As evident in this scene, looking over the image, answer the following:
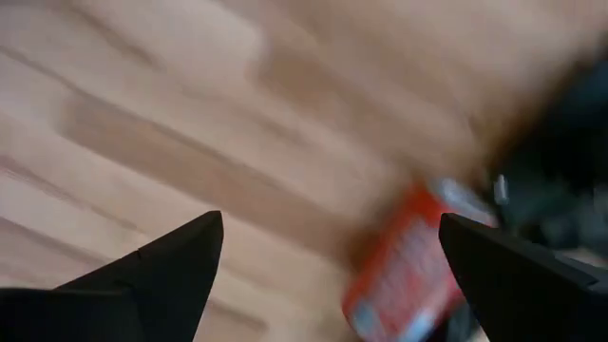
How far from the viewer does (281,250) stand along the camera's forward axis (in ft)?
0.839

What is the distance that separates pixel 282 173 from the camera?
23.1cm

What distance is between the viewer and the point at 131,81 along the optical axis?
207mm

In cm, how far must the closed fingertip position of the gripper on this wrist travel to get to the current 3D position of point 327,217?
13.7

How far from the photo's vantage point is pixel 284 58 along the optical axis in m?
0.203

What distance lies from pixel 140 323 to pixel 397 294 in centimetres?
18.4

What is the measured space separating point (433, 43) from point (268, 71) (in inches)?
4.33

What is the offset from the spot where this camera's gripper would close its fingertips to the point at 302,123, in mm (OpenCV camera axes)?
(-16, -52, 109)

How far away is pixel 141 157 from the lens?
22.6cm

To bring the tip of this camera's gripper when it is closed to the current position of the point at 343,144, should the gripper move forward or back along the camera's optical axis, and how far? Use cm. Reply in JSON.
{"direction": "forward", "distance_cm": 11.5}

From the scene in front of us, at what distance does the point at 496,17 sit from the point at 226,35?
0.569ft

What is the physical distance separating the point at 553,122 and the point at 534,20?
0.068 metres

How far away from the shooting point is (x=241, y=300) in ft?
0.899

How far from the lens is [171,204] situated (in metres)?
0.240

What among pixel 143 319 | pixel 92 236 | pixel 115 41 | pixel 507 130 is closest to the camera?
pixel 143 319

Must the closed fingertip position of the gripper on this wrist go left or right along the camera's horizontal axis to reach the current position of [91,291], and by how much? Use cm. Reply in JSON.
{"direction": "left", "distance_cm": 4.9}

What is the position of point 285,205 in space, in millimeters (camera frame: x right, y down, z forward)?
(-19, 27, 240)

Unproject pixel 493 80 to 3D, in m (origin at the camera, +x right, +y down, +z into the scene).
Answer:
(0.125, -0.062, 0.209)

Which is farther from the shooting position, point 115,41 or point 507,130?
point 507,130

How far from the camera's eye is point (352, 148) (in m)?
0.225

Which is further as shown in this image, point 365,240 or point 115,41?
point 365,240

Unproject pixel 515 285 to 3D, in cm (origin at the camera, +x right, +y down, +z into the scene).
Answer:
(4.9, 2.8, 7.3)

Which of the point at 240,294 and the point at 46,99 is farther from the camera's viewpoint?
the point at 240,294

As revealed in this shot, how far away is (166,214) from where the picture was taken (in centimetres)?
24.2

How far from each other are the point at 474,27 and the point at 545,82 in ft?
0.215

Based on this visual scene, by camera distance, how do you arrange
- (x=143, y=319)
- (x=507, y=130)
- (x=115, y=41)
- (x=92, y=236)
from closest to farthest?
(x=143, y=319) < (x=115, y=41) < (x=507, y=130) < (x=92, y=236)

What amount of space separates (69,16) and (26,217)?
0.161 m
